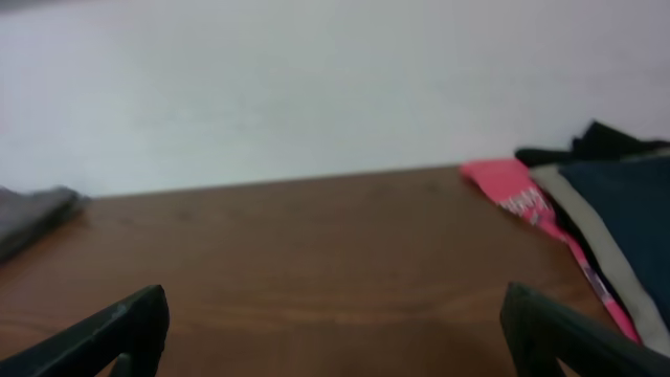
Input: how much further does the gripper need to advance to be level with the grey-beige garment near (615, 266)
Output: 7.0 in along the approach axis.
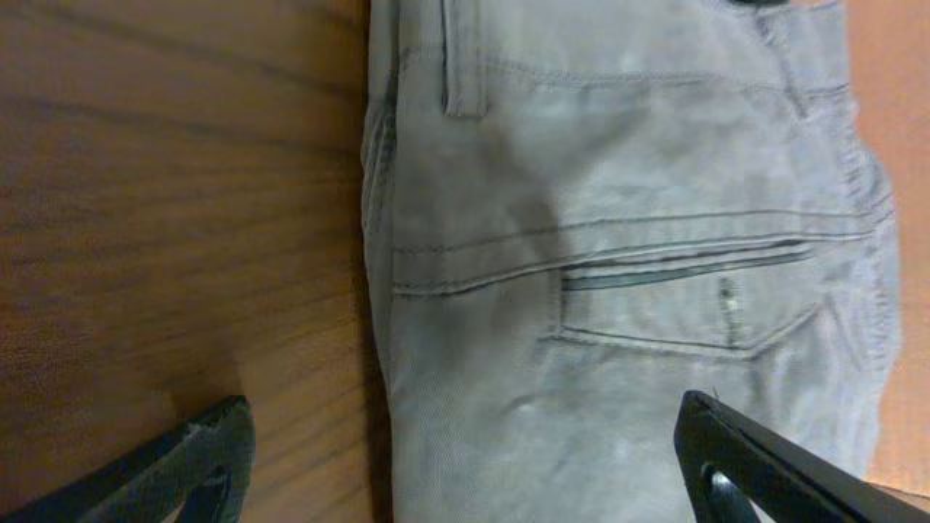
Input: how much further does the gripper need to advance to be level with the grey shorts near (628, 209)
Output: 2.3 in along the approach axis.
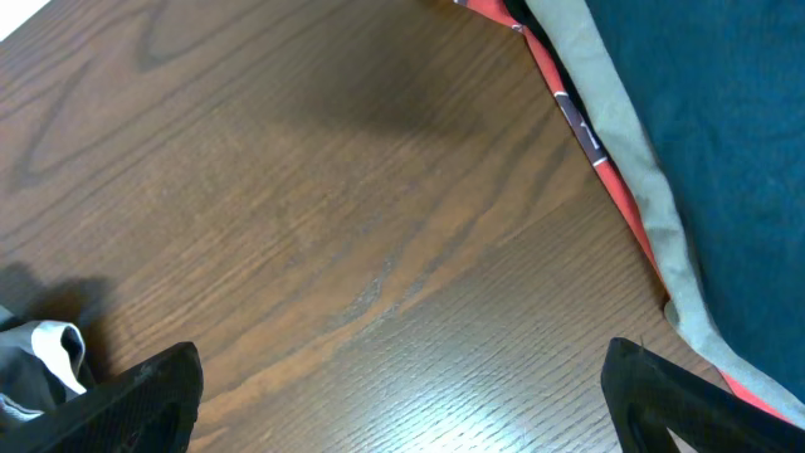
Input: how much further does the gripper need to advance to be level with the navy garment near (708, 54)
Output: 5.3 in along the approach axis.
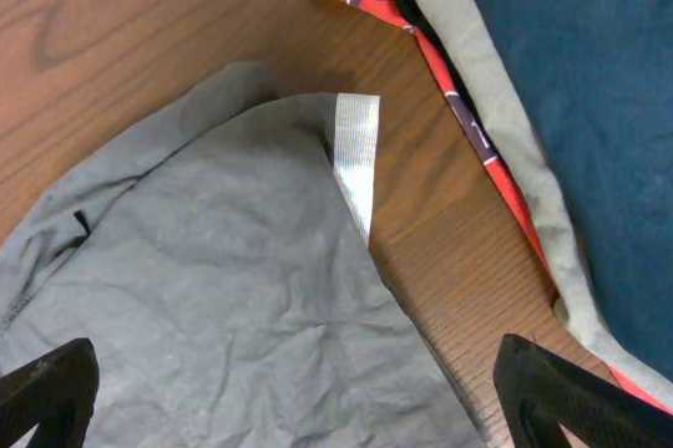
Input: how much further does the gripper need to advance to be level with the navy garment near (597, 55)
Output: 5.3 in along the approach axis.
